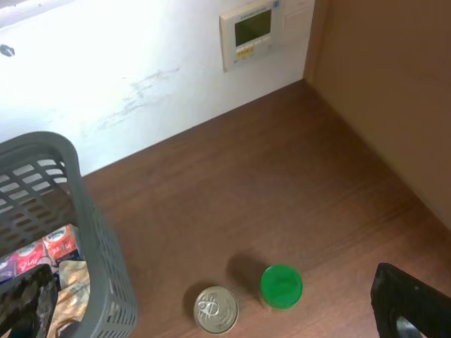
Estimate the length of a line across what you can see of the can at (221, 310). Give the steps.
Real span: about 7.5 cm
Edge pixels: (194, 310), (238, 310)
Span in pixels = 238 - 194 = 44 px
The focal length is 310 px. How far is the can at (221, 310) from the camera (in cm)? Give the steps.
Depth = focal length * real span / span in pixels = 310 * 7.5 / 44 = 52.8 cm
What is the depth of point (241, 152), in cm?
71.2
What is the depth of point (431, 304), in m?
0.068
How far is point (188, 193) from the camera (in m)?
0.667
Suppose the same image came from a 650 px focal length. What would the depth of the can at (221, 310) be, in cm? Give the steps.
Depth = focal length * real span / span in pixels = 650 * 7.5 / 44 = 110.8 cm
